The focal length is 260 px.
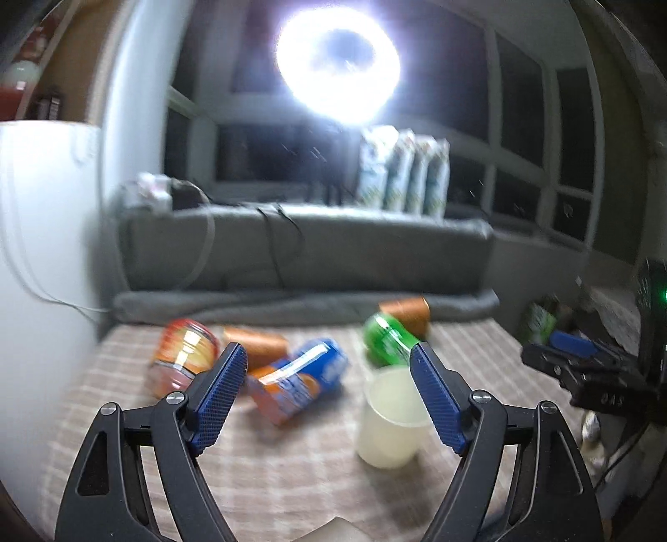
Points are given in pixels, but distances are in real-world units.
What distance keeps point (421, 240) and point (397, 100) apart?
97.9cm

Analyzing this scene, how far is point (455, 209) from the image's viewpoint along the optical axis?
1.31 metres

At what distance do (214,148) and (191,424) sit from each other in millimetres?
1196

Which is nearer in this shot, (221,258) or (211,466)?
(211,466)

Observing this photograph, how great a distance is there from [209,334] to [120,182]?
42.9 cm

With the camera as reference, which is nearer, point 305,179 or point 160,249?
point 160,249

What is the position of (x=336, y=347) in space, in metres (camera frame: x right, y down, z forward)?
(0.009, 0.087, 0.314)

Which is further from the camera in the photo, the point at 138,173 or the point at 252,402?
the point at 138,173

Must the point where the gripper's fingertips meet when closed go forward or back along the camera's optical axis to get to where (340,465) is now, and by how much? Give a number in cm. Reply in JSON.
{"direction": "forward", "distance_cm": 8.4}

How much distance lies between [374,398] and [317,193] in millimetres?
1082

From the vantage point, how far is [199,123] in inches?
34.16

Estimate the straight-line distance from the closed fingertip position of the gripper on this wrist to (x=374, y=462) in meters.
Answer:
0.18

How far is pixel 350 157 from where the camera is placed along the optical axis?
3.697 ft

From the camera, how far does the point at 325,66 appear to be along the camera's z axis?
419 mm

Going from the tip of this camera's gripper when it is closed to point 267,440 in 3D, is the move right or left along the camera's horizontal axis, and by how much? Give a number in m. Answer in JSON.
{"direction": "left", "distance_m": 0.067}

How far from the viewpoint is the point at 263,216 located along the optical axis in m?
0.42

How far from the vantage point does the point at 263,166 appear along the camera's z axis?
1.09 metres

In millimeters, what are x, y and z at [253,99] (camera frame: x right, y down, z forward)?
(-337, -791, 906)

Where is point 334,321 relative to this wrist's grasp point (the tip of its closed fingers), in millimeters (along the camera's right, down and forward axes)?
(11, 44, 333)

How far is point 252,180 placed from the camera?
1103 millimetres

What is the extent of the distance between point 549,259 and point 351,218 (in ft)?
2.21

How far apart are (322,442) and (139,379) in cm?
26.5

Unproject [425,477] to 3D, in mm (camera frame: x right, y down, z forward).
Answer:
(101, 209, 195)

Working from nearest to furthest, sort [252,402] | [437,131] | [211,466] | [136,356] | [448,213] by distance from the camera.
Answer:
[211,466] < [252,402] < [136,356] < [437,131] < [448,213]

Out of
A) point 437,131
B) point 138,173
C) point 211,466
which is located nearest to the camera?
point 211,466

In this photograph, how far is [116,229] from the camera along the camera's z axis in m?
0.36

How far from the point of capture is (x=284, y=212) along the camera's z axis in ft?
1.41
